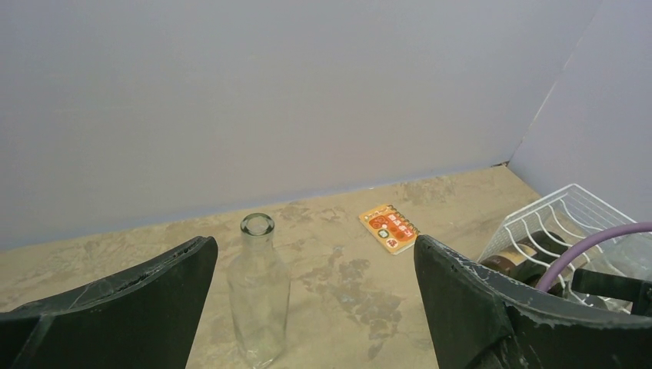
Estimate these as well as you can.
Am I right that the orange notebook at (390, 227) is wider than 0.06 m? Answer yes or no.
Yes.
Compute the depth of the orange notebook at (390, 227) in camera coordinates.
About 652 mm.
